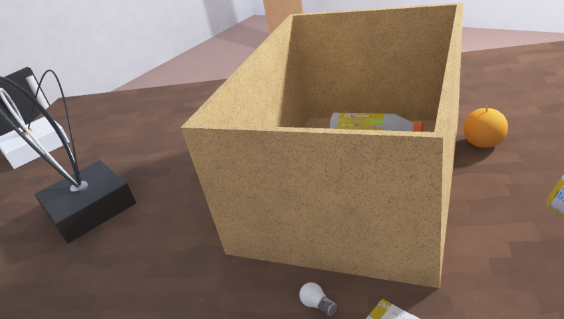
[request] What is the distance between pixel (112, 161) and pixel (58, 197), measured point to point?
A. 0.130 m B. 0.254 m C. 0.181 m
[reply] C.
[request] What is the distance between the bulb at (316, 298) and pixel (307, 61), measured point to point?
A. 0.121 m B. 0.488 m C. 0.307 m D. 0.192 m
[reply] B.
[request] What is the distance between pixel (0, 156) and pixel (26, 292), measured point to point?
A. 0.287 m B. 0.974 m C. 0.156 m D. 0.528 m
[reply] D.
